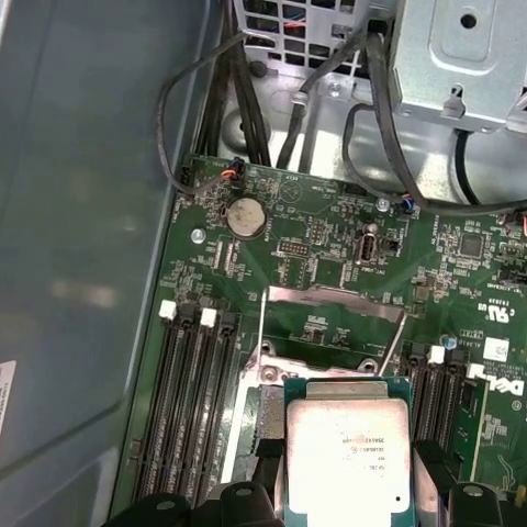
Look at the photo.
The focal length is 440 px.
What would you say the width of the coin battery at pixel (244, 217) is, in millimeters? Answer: roughly 20 mm
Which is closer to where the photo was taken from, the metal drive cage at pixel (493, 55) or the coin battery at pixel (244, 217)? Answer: the metal drive cage
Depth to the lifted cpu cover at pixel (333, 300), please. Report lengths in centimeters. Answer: roughly 23.2 cm
